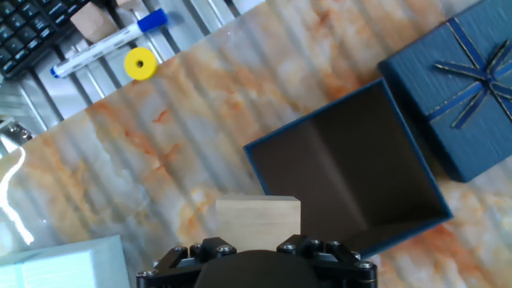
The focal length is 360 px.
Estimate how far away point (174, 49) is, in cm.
41.6
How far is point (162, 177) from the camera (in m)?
0.42
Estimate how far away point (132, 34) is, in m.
0.41
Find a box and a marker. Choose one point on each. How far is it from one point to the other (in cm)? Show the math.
Box: at (340, 160), depth ≈ 40.5 cm
Marker: at (157, 19), depth ≈ 40.2 cm
Gap in the image plane ≈ 25.7 cm
Depth gap = 40.5 - 40.2 = 0.3 cm
Distance = √(gap in the image plane² + depth gap²) = √(25.7² + 0.3²) = 25.7 cm
